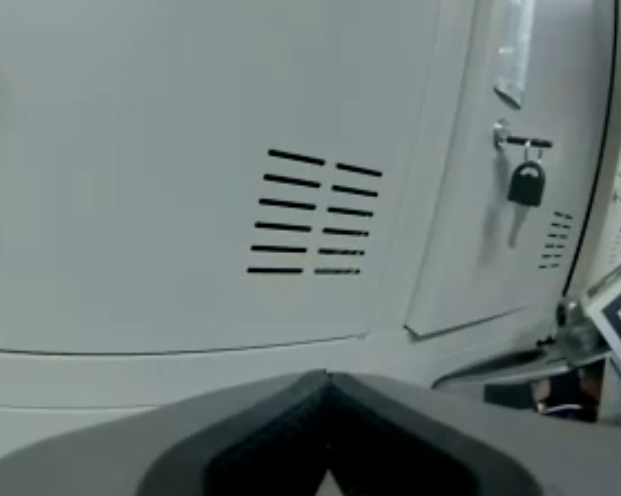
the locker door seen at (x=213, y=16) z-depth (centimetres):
11.2
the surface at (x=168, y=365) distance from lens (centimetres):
15.3
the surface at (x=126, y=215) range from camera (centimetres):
12.3
